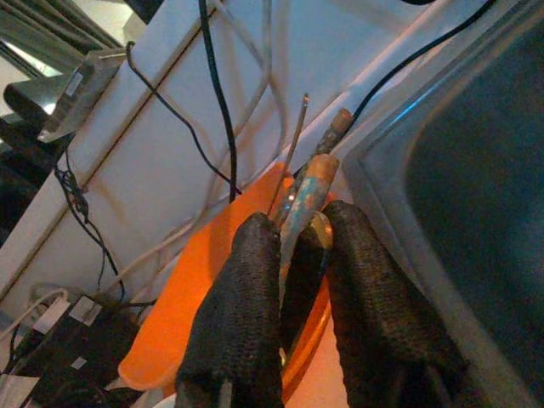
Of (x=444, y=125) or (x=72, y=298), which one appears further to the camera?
(x=72, y=298)

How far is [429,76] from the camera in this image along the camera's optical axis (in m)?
0.317

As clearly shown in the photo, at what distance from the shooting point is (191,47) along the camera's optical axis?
353mm

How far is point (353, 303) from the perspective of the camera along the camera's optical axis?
0.069 meters

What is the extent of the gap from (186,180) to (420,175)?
0.277 meters

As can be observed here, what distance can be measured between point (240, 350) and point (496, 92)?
0.297m

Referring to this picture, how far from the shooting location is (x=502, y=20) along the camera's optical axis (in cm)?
27.7

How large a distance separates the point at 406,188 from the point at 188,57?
256mm

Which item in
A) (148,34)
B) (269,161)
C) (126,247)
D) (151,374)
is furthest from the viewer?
(126,247)

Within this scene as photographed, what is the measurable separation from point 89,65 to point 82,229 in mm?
243

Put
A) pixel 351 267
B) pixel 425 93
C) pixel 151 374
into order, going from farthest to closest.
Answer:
pixel 425 93, pixel 151 374, pixel 351 267

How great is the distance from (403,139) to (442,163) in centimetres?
3.8

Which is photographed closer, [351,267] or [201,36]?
[351,267]

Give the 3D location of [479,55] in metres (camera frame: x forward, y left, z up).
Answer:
(0.273, -0.166, 0.119)

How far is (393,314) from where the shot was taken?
0.061 metres

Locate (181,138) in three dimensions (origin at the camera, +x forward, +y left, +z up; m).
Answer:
(0.400, 0.106, 0.077)

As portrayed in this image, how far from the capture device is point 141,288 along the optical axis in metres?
0.528

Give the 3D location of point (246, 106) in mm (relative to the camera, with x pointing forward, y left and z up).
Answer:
(382, 30, 108)

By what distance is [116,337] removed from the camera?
0.497 metres

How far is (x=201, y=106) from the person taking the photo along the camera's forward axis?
0.380 metres

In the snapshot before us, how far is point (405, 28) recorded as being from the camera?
1.101 ft

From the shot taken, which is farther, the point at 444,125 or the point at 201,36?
the point at 201,36

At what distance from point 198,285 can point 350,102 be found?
25.0 cm
